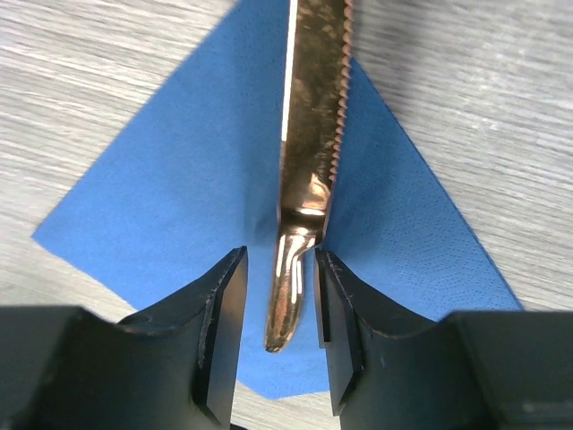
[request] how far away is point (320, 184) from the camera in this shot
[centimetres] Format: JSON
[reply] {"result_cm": 12}
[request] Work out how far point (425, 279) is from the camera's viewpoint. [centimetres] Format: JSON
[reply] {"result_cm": 15}
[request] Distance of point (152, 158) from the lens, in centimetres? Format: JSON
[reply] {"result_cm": 14}
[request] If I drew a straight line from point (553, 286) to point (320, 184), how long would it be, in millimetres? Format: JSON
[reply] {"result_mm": 101}
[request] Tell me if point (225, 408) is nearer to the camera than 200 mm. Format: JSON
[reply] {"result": true}
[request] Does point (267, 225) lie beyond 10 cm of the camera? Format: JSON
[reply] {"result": true}
